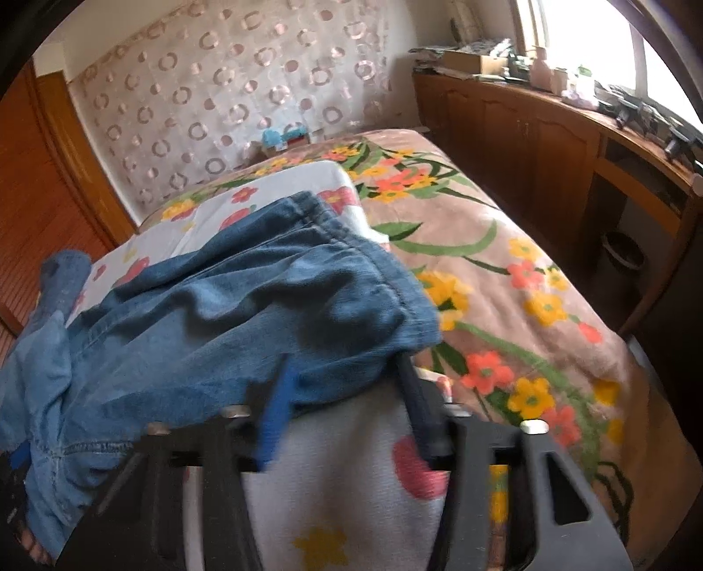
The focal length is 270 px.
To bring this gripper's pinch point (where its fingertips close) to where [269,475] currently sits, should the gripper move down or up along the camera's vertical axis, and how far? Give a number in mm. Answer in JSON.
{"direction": "down", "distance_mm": 49}

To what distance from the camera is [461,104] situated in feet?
3.752

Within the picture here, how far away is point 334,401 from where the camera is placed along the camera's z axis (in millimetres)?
118

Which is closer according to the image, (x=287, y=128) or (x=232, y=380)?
(x=232, y=380)

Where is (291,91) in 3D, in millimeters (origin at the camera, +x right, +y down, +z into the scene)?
(-363, -1360, 1450)

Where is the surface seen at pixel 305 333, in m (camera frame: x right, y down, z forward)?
(-0.021, 0.022, 0.141)

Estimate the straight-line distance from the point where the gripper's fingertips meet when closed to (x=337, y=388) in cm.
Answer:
1.6

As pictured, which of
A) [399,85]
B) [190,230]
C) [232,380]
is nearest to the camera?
[232,380]

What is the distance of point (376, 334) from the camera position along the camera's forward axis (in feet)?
0.404

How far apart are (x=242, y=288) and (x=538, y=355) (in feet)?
1.371

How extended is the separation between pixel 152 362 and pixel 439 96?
1873mm

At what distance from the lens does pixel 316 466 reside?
101 millimetres

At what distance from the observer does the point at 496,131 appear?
100.1cm

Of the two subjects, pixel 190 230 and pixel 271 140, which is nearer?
pixel 190 230

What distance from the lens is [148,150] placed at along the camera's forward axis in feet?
4.658

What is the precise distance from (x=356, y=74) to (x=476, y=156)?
0.979 metres

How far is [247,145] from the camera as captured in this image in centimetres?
165.5

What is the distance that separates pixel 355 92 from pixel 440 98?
586 mm

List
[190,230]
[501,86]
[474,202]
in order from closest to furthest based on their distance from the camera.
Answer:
[190,230] < [474,202] < [501,86]

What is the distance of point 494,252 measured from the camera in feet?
1.636

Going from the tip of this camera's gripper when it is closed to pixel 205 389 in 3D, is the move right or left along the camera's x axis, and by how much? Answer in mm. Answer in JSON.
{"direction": "left", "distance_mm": 68}

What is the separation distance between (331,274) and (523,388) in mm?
349

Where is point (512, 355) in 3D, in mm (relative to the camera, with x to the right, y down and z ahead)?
(261, 99, 352)

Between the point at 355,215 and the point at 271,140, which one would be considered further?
the point at 271,140

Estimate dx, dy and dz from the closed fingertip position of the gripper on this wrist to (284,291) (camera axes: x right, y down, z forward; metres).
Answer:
(-0.035, -0.036, 0.024)

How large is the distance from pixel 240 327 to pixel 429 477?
12.7cm

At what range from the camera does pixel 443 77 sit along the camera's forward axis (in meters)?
1.146
